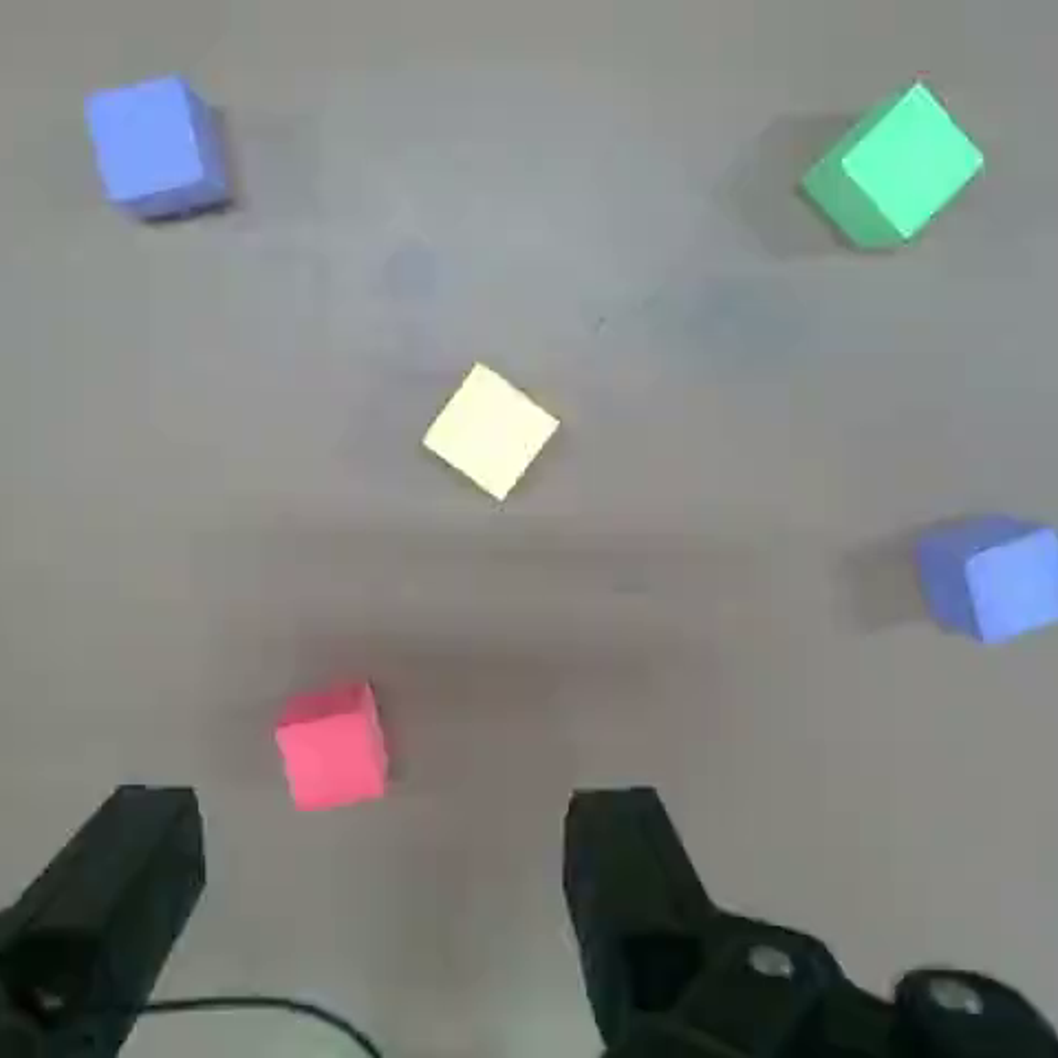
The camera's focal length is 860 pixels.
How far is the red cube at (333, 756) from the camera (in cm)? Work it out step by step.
Actual span: about 7.8 cm
Endpoints: (319, 692), (344, 804)
Span in the image = sqrt((344 - 319)^2 + (804 - 692)^2) = 115 px
Distance = focal length * actual span / span in the image = 860 * 7.8 / 115 = 58.3 cm
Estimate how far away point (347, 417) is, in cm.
58.4
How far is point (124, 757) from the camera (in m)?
0.633
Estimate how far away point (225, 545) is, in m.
0.601
